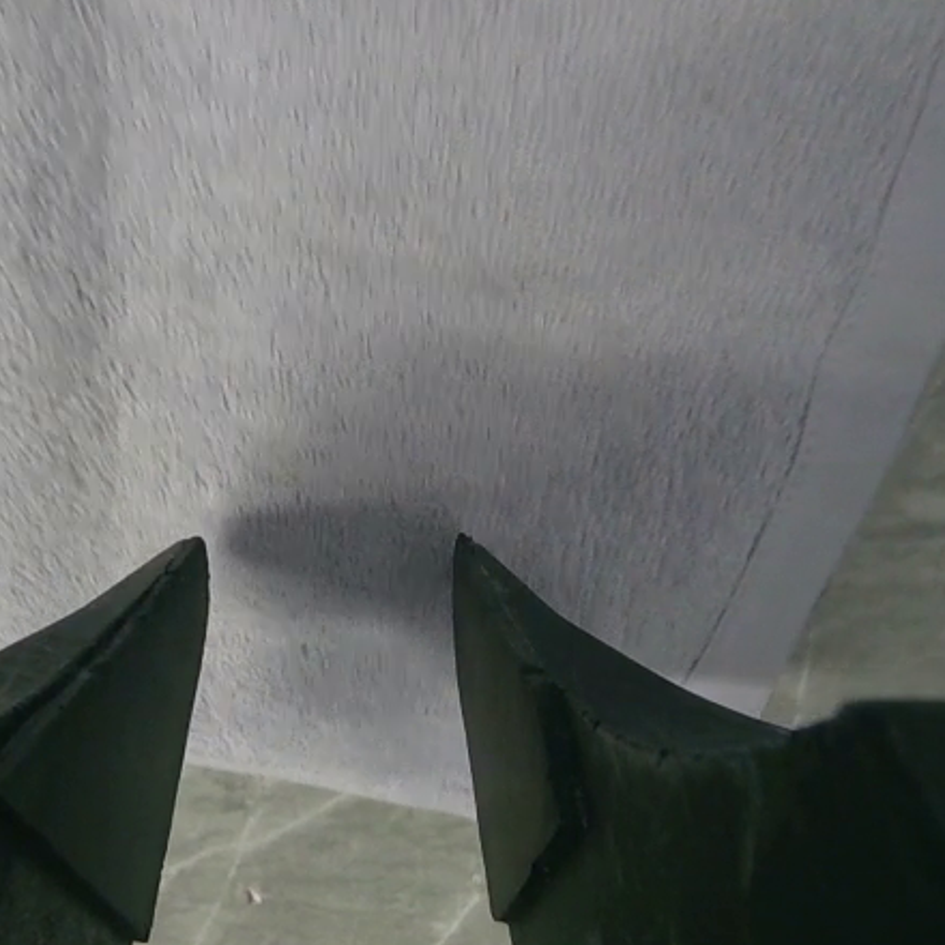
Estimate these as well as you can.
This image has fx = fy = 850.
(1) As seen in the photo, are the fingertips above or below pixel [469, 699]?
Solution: Above
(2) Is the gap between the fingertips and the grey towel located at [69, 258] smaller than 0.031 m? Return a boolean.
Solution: False
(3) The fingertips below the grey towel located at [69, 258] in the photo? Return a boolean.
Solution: True
